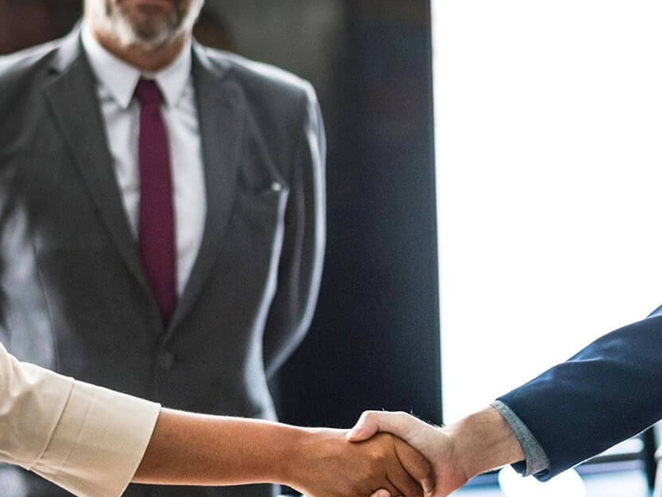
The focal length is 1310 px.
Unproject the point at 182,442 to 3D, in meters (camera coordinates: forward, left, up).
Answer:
(1.99, 0.22, -0.28)

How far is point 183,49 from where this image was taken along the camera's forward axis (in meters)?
2.90

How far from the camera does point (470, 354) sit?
3.64 meters

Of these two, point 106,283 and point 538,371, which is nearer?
point 106,283

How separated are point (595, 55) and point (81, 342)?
71.1 inches

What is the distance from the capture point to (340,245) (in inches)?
125

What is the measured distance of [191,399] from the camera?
2693mm

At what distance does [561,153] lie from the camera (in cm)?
373

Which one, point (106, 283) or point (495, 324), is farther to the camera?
point (495, 324)

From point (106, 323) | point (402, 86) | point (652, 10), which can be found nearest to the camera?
point (106, 323)

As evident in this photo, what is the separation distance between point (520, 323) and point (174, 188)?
1.27m

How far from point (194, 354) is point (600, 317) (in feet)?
4.90

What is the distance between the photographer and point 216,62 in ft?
9.72

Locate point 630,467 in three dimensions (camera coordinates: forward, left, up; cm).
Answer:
(379, -87, -64)

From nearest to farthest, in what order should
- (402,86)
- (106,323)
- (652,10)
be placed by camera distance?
(106,323), (402,86), (652,10)

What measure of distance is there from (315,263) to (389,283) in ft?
0.82

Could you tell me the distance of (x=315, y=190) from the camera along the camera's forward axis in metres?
2.97

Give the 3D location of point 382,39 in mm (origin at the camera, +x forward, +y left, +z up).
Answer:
(3172, -125, 506)

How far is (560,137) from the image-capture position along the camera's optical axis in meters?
3.73

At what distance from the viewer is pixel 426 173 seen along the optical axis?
10.5 feet

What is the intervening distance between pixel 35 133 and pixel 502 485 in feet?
5.07

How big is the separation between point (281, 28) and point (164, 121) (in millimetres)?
464
